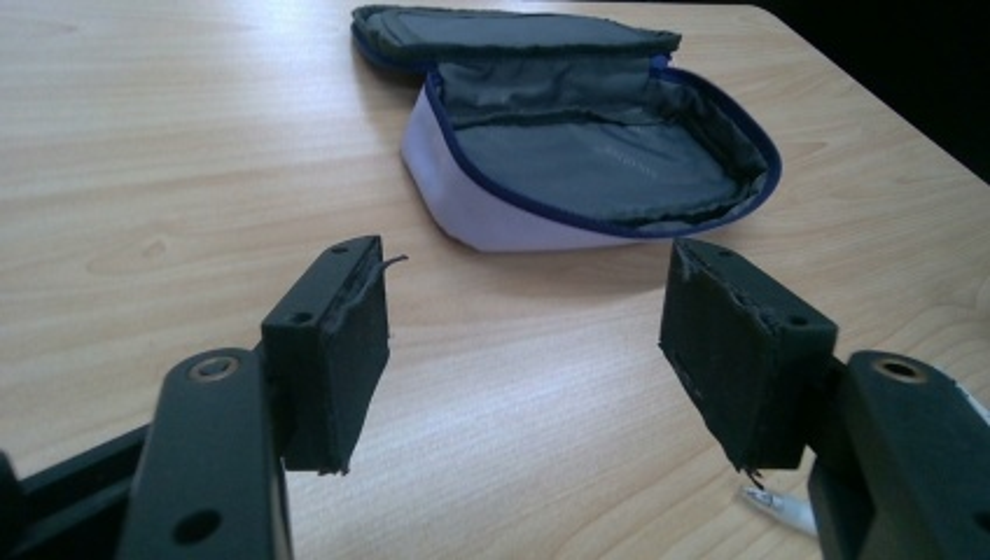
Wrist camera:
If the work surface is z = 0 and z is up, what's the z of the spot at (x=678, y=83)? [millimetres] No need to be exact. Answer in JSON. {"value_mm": 32}
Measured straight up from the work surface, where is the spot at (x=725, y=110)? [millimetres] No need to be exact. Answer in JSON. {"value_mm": 37}
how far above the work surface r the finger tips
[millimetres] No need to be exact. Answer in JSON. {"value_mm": 111}
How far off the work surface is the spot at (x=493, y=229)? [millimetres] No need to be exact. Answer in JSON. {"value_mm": 23}
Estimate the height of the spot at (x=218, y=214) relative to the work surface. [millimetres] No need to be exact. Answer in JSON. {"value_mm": 0}
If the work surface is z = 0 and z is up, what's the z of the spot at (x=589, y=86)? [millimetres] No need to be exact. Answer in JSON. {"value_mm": 20}
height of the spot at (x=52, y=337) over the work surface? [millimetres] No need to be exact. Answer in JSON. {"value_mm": 0}
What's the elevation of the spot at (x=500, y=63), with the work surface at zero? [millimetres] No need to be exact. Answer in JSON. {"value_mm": 29}
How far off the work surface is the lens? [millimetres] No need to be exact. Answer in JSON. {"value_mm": 190}
